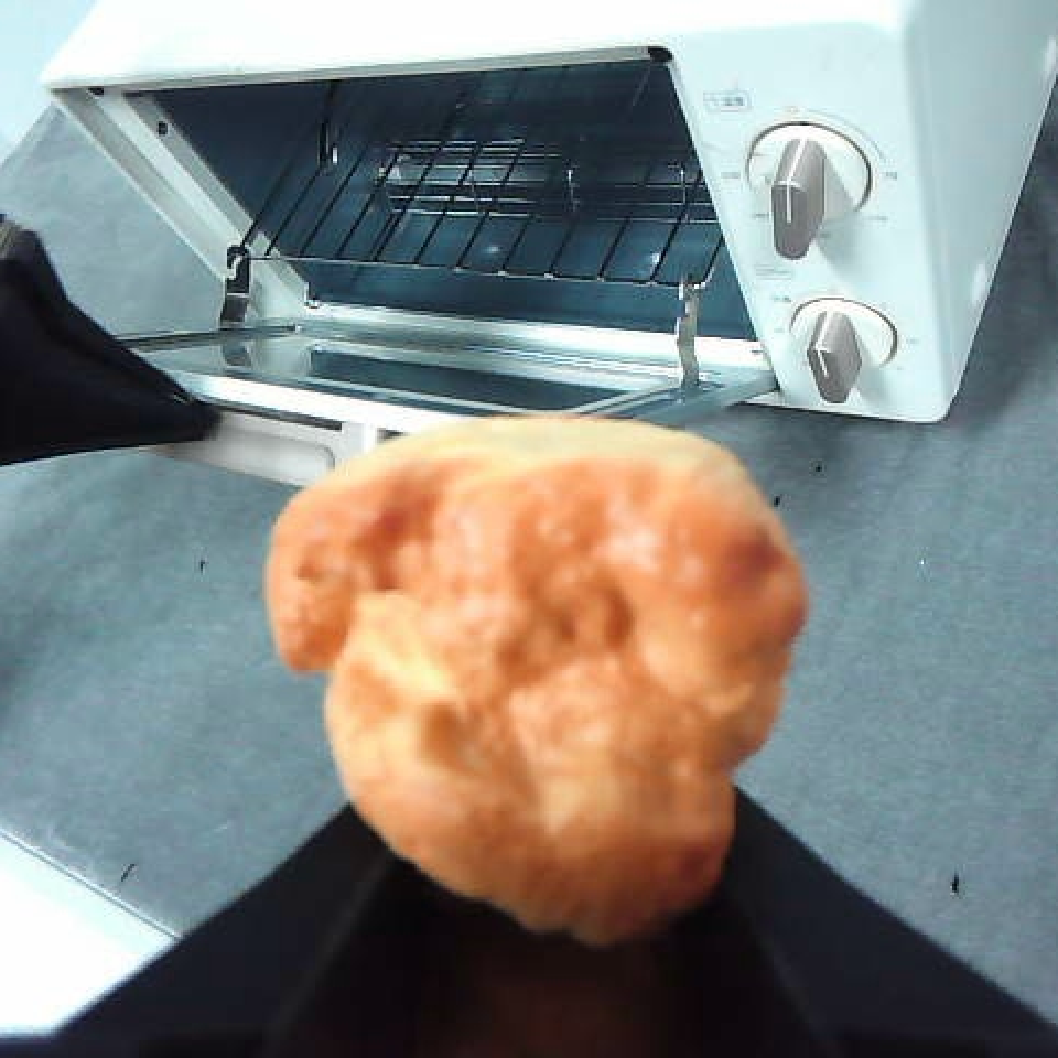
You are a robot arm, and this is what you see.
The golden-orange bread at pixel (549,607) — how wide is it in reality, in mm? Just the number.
47
